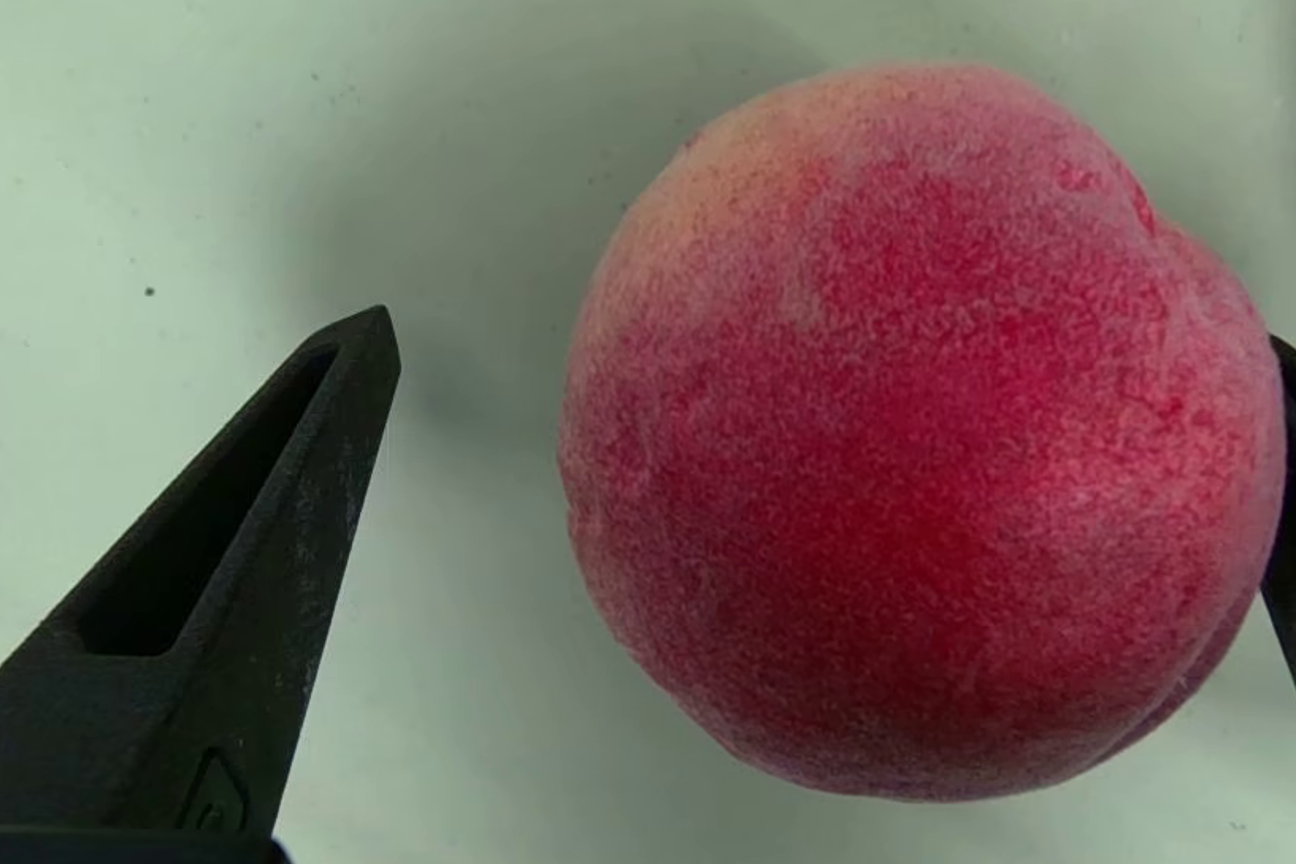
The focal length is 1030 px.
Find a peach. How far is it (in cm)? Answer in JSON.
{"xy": [919, 446], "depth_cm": 7.3}
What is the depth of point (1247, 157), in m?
0.132
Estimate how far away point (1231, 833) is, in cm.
14.9
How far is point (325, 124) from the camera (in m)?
0.140
